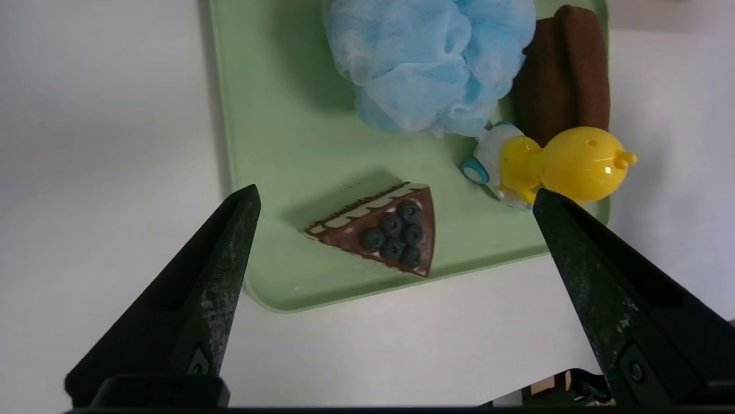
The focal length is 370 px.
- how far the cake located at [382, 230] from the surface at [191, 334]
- 18.7 centimeters
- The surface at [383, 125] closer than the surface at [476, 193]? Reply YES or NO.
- YES
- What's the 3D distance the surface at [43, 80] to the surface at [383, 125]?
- 20.5 centimeters
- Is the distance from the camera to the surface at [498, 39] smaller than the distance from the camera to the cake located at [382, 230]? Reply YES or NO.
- YES
